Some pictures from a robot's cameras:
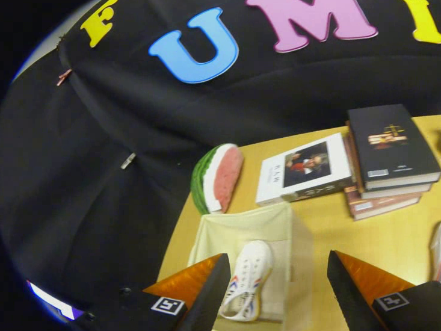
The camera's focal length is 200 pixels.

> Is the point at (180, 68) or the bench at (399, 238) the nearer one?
The bench at (399, 238).
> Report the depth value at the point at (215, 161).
25.6 inches.
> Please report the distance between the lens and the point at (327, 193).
17.9 inches.
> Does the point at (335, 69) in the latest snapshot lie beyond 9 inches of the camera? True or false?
True.
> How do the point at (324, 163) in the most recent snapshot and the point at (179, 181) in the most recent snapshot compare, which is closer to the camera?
The point at (324, 163) in the most recent snapshot.
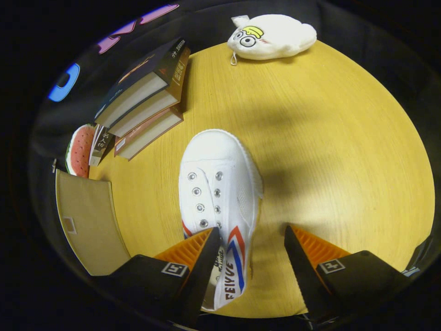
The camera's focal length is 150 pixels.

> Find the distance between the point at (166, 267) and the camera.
2.7 inches.
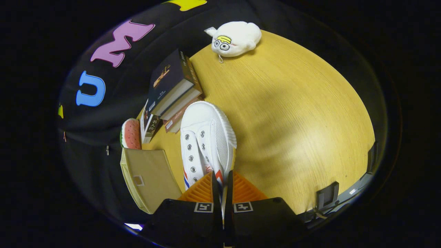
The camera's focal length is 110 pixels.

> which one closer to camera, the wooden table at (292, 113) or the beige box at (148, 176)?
The wooden table.
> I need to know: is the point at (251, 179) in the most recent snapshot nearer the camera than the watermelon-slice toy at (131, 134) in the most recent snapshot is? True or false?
True.
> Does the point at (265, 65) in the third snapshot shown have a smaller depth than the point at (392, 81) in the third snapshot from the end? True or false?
True.
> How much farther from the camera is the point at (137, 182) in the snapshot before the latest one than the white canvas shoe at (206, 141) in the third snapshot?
4.9 inches.
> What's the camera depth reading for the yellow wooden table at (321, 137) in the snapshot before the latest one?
5.9 inches.
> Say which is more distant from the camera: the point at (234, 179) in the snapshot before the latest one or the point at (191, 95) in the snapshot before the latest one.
The point at (191, 95) in the snapshot before the latest one.
